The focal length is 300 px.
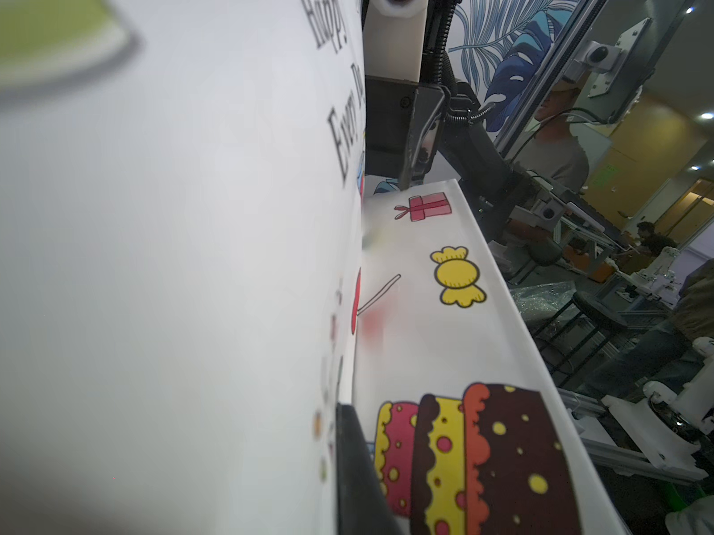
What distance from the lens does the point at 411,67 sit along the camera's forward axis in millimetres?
211

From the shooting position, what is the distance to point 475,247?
6.44 inches

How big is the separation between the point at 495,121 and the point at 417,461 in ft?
2.46

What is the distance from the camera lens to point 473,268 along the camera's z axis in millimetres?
155

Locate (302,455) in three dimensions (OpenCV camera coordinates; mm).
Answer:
(-12, 38, 66)

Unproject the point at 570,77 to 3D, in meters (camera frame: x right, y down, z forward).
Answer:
(0.436, -0.367, 0.630)

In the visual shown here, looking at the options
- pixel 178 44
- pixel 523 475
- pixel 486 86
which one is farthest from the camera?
pixel 486 86

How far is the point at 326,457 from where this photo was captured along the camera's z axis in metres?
0.07

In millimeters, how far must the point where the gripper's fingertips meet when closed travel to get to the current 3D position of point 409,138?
198

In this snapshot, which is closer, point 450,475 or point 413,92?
point 450,475

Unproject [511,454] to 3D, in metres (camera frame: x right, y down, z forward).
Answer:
(0.046, 0.053, 0.096)

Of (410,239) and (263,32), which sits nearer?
(263,32)

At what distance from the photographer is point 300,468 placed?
65 mm

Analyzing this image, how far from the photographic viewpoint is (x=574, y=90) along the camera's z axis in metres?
0.66

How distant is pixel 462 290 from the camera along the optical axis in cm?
14.7

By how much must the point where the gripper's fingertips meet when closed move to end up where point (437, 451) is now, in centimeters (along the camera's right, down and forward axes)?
(3.2, 0.9, 0.4)

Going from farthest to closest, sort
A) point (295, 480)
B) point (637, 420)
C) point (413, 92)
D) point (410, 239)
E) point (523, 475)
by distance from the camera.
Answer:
point (637, 420), point (413, 92), point (410, 239), point (523, 475), point (295, 480)

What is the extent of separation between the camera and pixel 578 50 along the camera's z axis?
0.61m

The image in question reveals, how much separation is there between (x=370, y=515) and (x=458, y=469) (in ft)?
0.16

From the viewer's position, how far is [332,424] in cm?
8.3

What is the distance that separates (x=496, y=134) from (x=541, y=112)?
0.10 meters

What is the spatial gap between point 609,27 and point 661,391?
79.6 centimetres

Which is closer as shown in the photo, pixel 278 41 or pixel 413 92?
pixel 278 41

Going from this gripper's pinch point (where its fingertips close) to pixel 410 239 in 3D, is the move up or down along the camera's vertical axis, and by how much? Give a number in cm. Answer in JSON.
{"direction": "up", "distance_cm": 6.2}

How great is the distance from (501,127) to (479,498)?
2.497ft

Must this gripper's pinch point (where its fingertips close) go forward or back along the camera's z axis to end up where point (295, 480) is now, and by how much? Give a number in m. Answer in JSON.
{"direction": "back", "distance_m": 0.035}
